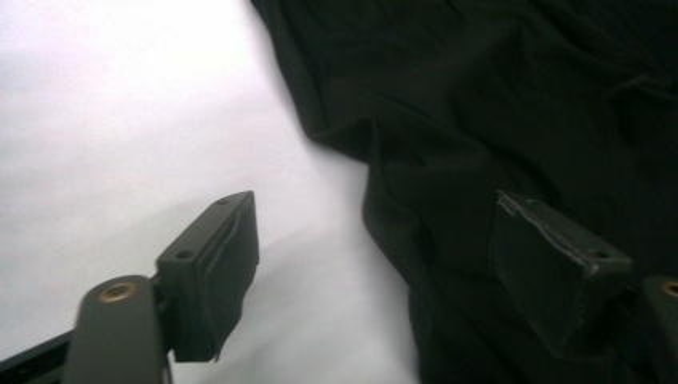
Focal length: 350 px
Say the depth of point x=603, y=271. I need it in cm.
6.3 cm or so.
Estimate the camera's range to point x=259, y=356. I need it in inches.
Somewhere near 4.2 in.
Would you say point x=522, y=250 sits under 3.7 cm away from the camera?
no
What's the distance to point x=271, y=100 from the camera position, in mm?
The camera is 156 mm from point x=271, y=100.
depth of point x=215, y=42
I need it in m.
Around 0.167 m.
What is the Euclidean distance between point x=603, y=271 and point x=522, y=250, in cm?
~2.0 cm
